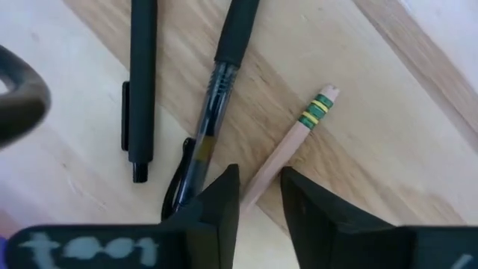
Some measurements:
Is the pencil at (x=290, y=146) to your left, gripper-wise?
No
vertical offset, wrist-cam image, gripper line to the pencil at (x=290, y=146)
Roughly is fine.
18 millimetres up
